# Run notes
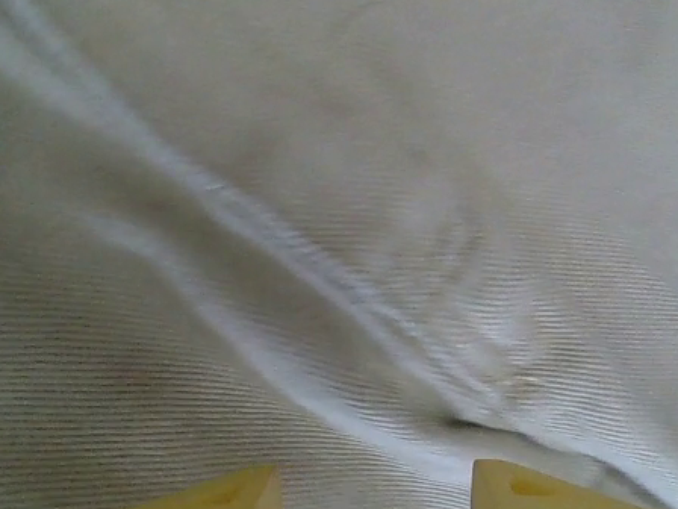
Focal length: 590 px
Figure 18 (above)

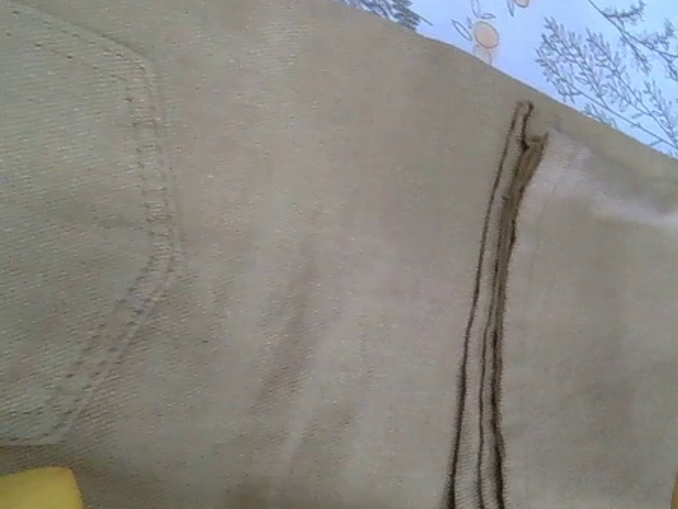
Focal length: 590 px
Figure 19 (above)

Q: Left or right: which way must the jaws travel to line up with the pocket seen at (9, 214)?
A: left
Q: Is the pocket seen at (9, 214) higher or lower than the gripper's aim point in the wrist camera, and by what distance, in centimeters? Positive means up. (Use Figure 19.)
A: 1.6
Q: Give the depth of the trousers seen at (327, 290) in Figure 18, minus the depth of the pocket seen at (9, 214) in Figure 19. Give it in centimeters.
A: -3.2
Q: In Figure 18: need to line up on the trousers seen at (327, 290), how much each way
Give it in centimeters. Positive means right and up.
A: (-1.0, 1.2)
